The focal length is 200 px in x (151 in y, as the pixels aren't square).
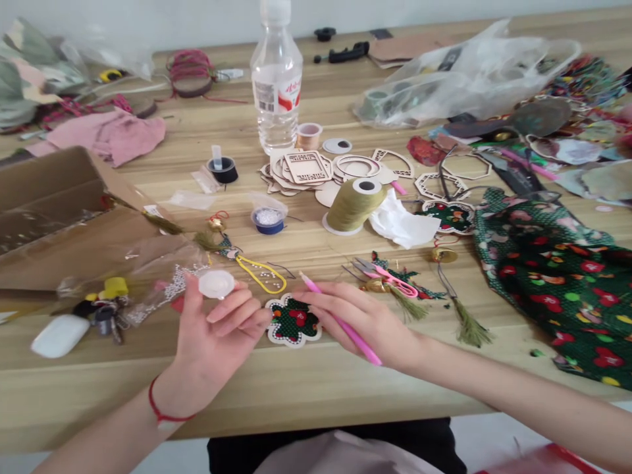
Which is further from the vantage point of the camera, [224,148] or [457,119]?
[457,119]

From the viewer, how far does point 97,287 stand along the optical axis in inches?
9.28

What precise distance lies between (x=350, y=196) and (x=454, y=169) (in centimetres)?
29.2

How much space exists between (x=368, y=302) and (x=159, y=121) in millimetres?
578

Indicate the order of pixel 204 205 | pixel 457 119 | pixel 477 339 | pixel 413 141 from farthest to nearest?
pixel 457 119 > pixel 413 141 > pixel 204 205 > pixel 477 339

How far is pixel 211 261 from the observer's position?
28.3cm

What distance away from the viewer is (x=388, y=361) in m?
0.196

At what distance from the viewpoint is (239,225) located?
0.320 metres

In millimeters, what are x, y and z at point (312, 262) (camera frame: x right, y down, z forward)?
(-7, 49, 305)

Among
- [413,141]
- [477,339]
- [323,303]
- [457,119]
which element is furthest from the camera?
[457,119]

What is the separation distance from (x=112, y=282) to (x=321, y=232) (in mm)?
319

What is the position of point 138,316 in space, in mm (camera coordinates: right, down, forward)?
(-237, 142, 235)

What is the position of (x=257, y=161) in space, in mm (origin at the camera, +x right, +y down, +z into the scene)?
(-114, -194, 387)

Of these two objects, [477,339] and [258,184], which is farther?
[258,184]

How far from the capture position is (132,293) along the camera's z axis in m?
0.244

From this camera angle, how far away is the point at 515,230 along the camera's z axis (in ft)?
1.200

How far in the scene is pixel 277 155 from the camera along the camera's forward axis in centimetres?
35.2

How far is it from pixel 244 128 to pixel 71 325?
0.542 m

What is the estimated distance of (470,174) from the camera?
42.6 cm

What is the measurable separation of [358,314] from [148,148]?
0.536 m

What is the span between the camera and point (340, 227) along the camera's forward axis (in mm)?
317

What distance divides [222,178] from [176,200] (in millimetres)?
99
